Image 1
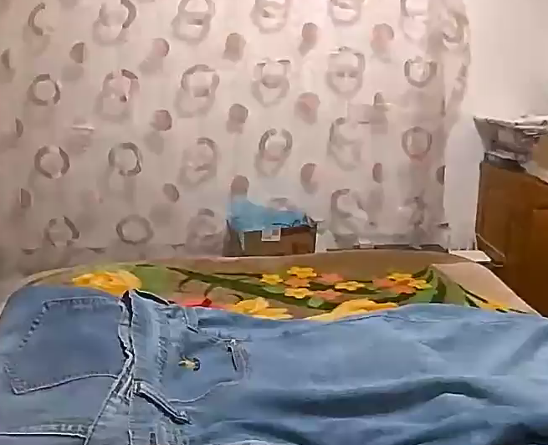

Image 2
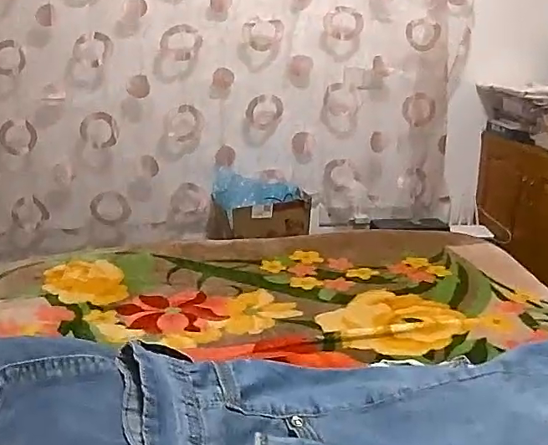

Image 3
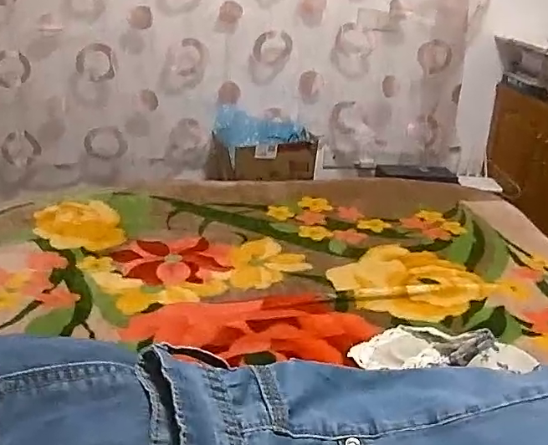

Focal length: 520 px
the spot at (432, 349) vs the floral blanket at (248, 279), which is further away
the floral blanket at (248, 279)
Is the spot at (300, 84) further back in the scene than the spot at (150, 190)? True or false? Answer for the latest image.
true
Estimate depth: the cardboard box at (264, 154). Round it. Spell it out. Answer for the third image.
six feet
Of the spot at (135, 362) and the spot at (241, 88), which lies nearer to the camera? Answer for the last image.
the spot at (135, 362)
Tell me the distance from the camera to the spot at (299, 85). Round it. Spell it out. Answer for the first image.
seven feet
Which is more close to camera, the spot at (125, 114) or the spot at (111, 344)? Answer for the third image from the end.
the spot at (111, 344)
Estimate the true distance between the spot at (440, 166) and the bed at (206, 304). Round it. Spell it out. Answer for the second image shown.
five feet
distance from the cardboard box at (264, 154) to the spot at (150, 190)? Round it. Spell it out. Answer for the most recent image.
two feet
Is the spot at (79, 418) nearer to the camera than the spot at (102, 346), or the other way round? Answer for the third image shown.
the spot at (79, 418)
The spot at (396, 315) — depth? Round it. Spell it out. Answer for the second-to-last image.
three feet
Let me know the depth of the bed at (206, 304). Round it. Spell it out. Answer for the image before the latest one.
three feet
